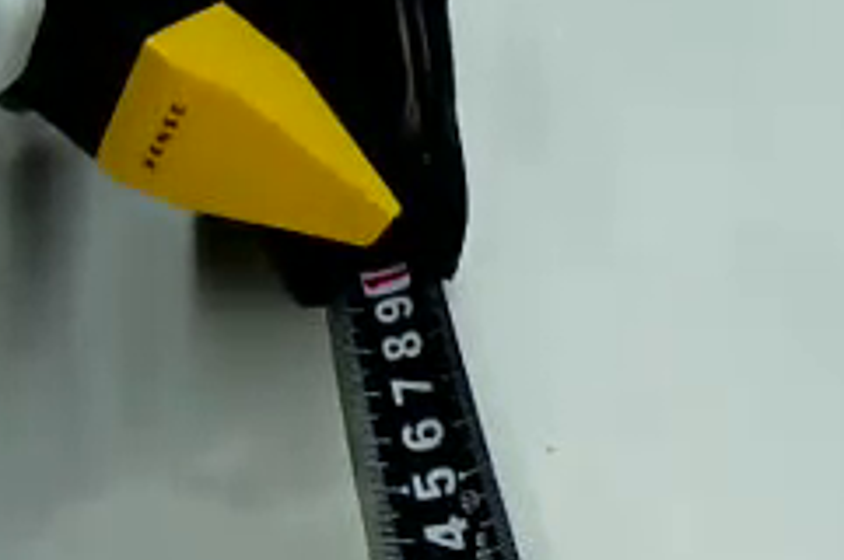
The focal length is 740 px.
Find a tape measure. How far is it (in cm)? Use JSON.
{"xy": [443, 554], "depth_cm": 12.4}
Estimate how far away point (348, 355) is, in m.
0.15
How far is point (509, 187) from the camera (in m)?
0.18
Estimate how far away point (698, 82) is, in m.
0.20
